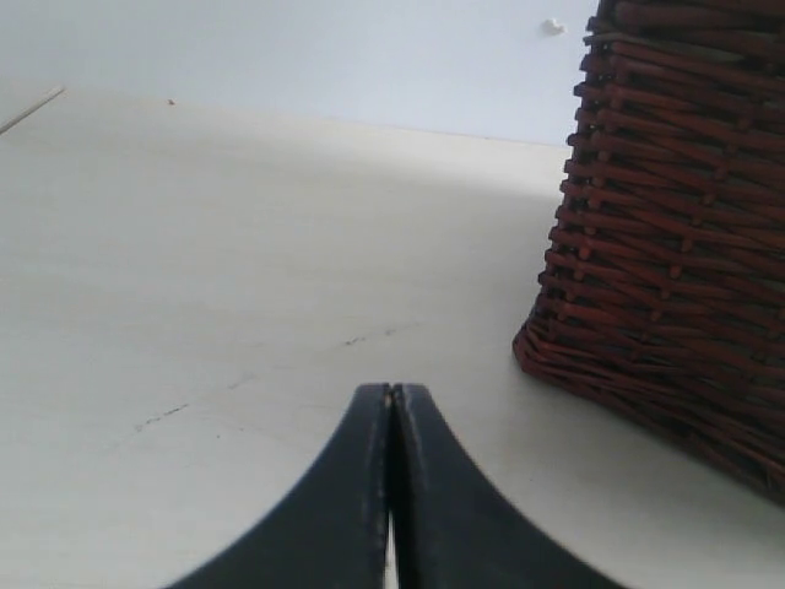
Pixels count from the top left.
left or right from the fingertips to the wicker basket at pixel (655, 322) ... Right.
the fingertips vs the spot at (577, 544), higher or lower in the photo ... Higher.
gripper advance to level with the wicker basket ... 5.9 inches.
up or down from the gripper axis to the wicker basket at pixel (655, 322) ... Down.
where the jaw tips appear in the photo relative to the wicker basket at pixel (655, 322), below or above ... Below.
